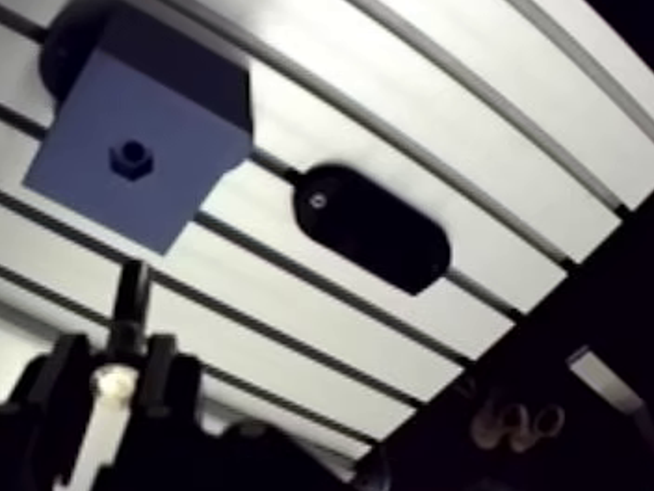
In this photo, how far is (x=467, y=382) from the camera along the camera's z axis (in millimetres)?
1948

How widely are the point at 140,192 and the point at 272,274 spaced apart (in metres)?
0.137

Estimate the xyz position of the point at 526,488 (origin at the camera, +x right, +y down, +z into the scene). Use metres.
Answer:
(0.707, 0.822, 2.298)

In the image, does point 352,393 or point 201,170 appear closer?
point 201,170

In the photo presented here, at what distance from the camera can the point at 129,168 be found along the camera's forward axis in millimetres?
299

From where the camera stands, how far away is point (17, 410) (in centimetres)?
12.6

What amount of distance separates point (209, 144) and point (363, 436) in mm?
312

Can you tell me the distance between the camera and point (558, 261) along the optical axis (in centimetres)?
44.8

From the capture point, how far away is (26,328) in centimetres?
42.0

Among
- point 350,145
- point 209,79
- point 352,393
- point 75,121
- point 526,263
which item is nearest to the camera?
point 75,121

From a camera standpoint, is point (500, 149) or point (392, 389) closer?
point (500, 149)

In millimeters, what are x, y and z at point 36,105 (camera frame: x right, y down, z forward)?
(-149, -75, 343)

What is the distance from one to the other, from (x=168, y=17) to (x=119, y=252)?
5.71 inches

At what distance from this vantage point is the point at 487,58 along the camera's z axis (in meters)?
0.355

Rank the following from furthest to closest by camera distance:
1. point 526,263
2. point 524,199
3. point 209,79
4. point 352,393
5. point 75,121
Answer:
point 352,393, point 526,263, point 524,199, point 209,79, point 75,121

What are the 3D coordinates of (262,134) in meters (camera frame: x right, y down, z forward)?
(-0.033, -0.058, 0.369)

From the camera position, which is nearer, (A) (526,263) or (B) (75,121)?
(B) (75,121)

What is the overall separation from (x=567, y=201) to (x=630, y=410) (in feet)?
6.365

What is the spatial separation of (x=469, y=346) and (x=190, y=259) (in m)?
0.196

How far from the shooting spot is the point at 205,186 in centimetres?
30.3

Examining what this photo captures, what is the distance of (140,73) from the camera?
271mm

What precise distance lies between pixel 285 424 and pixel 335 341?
0.296 ft

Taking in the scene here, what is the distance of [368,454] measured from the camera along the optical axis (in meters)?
0.546
